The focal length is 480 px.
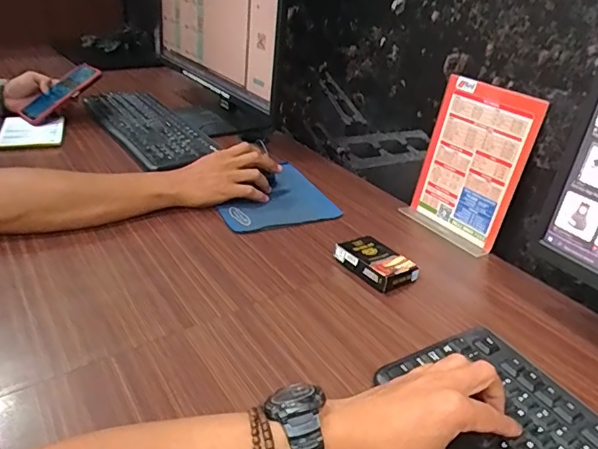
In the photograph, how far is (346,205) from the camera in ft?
2.479

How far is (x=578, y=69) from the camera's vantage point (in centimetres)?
55.5

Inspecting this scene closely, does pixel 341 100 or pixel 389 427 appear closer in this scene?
pixel 389 427

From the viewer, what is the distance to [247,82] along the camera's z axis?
35.89 inches

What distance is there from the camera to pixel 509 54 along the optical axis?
623 millimetres

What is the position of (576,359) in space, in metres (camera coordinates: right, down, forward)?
(0.291, 0.141, 0.507)

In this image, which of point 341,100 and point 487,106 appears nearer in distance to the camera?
point 487,106

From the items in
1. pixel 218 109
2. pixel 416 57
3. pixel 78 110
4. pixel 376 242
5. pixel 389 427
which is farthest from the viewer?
pixel 218 109

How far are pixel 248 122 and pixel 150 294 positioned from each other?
0.575 m

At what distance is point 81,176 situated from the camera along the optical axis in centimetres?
64.2

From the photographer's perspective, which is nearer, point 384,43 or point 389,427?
point 389,427

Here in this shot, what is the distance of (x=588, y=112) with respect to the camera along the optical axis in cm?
46.1

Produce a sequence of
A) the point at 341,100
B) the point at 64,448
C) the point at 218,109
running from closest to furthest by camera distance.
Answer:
1. the point at 64,448
2. the point at 341,100
3. the point at 218,109

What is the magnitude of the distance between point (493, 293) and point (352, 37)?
1.673 feet

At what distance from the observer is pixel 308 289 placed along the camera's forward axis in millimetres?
572

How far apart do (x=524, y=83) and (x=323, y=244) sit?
0.330 m

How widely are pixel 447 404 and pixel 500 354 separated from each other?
161mm

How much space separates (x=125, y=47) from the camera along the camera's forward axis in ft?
5.116

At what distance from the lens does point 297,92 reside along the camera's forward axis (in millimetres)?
1026

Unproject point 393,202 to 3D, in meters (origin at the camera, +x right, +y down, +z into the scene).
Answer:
(0.153, -0.036, 0.780)

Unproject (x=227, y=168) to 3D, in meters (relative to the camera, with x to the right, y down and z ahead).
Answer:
(-0.107, -0.083, 0.717)

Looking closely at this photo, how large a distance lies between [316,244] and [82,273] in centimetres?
29.4

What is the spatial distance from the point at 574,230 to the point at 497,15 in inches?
12.08
